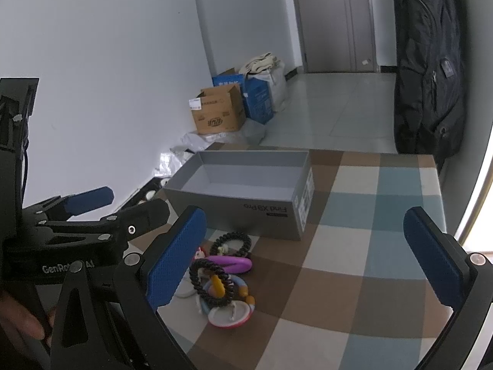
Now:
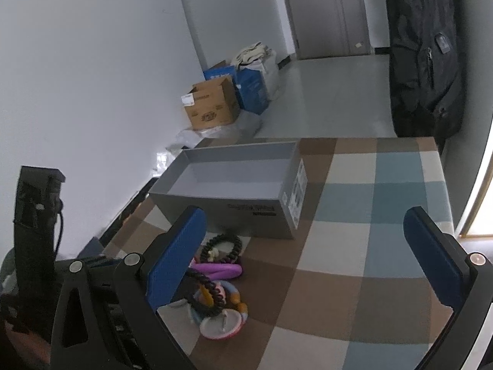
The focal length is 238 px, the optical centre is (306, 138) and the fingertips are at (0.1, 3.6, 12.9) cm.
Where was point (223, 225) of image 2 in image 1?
[235, 224]
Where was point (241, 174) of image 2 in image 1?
[253, 177]
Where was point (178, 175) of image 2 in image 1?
[191, 174]
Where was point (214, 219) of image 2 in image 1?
[227, 217]
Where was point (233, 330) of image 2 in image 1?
[241, 319]
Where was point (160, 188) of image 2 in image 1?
[173, 184]
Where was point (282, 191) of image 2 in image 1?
[294, 194]
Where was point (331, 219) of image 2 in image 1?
[336, 224]
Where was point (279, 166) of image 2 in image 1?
[292, 172]
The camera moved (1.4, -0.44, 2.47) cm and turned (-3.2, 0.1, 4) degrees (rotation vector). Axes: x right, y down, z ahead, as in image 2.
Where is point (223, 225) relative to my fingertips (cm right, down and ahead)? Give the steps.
Same point in image 1: (235, 224)
Lens distortion: too large to triangulate
Depth by eye ≈ 24.6 cm
Right of the camera ≈ -9.4 cm
Down from the camera ≈ 9.9 cm
Offset = (right, down, depth) - fingertips = (-9.4, 9.9, 24.6) - (0.1, 3.6, 12.9) = (-9.5, 6.3, 11.7) cm
Would the fingertips close on that exact spot? no
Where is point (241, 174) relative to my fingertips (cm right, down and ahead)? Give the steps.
Same point in image 1: (253, 177)
Lens distortion: too large to triangulate
Depth by eye ≈ 32.6 cm
Right of the camera ≈ -9.2 cm
Down from the camera ≈ 5.0 cm
Offset = (right, down, depth) - fingertips = (-9.2, 5.0, 32.6) - (0.1, 3.6, 12.9) = (-9.3, 1.4, 19.7) cm
Would the fingertips close on that exact spot? no
